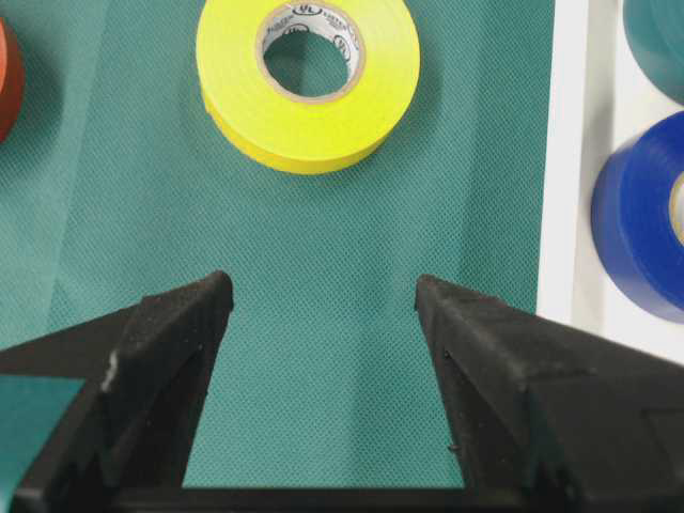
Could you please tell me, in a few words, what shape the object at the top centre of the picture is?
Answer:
A thick round ring
Tell me the distance from the camera to the point at (x=58, y=450). Answer in a sentence.
Answer:
In camera coordinates, the point at (x=58, y=450) has a depth of 78 millimetres.
How far would I have to move to get from the yellow tape at (x=311, y=119) to the point at (x=476, y=190) in a straight line? Answer in a sentence.
Answer:
A string stretched from the yellow tape at (x=311, y=119) to the point at (x=476, y=190) would measure 67 millimetres.
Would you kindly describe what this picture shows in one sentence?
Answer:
Two dark gripper fingers reach over a green textured surface with a yellow roll of tape on it, while blue and green rolls sit in a white area on the right and part of a red round object shows at the left edge.
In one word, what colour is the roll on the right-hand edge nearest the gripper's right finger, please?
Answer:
Blue
